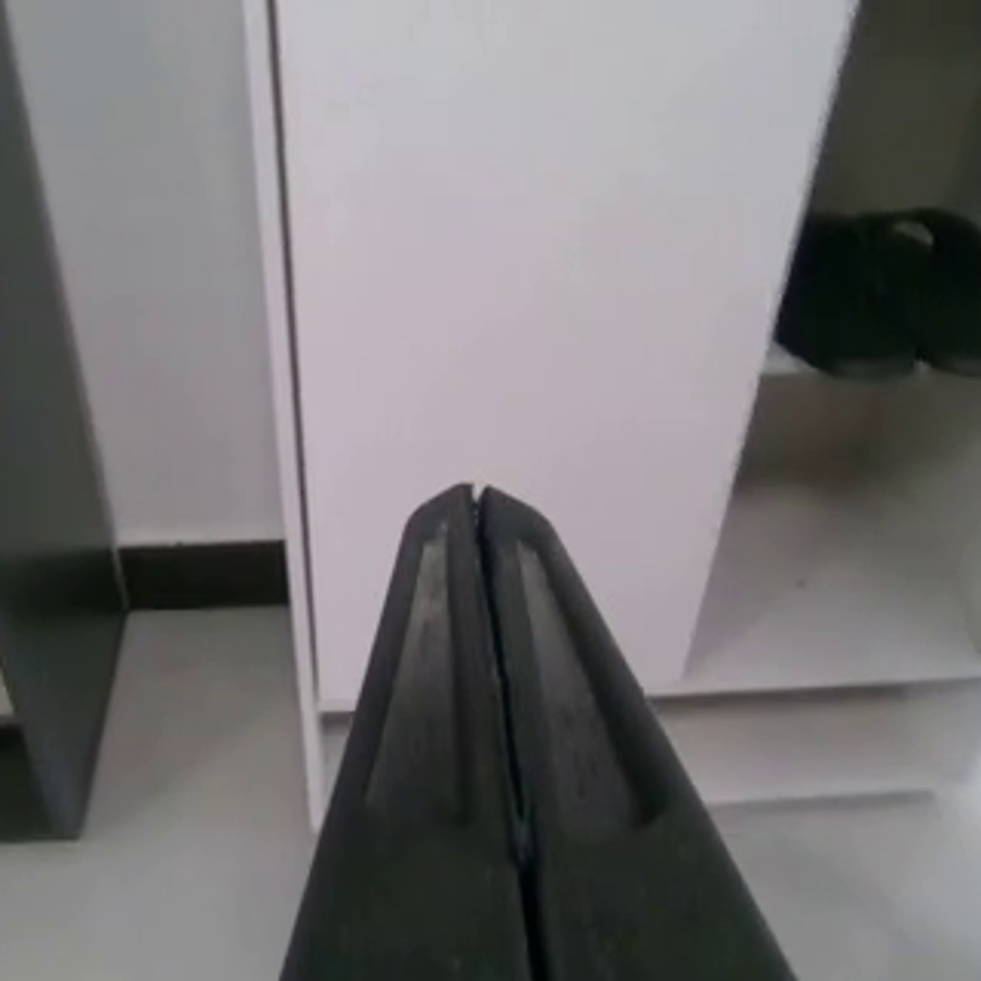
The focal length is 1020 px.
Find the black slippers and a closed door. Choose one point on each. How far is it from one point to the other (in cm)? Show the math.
Black slippers: at (908, 292), depth: about 57.8 cm
Closed door: at (553, 308), depth: about 45.9 cm
Offset across the image: about 22.7 cm
Depth offset = 57.8 - 45.9 = 11.9 cm
Distance = sqrt(offset across the image^2 + depth offset^2) = sqrt(22.7^2 + 11.9^2) = 25.6 cm
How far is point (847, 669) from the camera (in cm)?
64.7
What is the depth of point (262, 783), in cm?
73.1
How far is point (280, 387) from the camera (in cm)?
47.2
